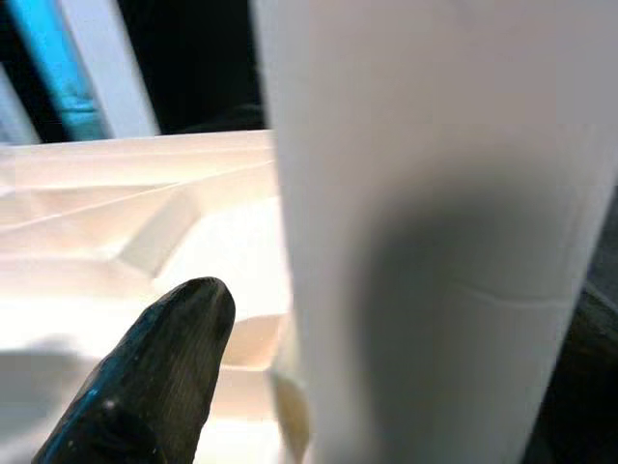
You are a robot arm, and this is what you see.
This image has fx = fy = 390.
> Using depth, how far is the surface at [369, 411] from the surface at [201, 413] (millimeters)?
Approximately 32mm.
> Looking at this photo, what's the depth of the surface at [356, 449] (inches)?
Around 3in.
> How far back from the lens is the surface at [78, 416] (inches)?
The surface at [78, 416] sits about 2in away.
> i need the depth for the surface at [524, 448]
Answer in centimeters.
Close to 6cm.
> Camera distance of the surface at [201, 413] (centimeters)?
Estimated at 7cm.
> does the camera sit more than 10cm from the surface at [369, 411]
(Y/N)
N
